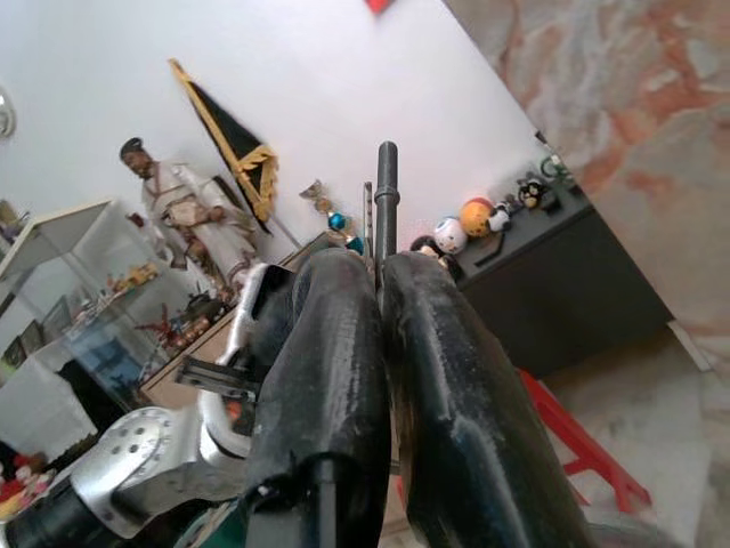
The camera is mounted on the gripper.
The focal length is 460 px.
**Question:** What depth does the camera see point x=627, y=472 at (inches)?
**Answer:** 39.9in

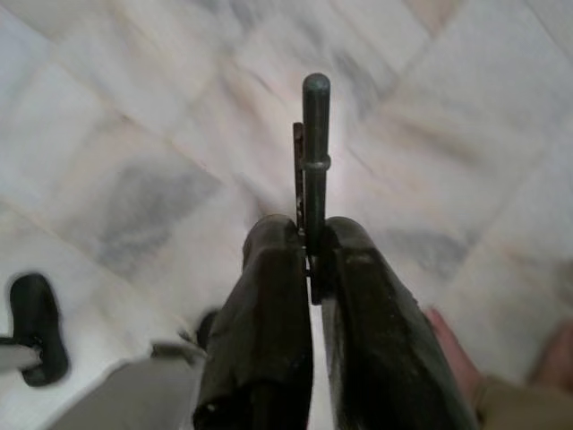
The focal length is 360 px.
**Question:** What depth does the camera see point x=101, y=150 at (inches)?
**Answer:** 25.4in

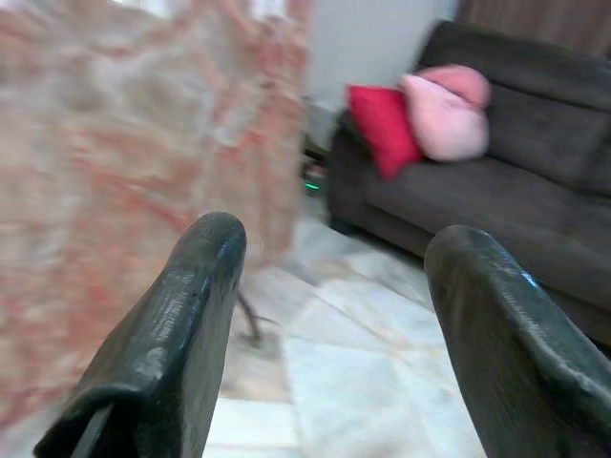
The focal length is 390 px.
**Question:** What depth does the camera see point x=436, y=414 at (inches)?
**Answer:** 38.8in

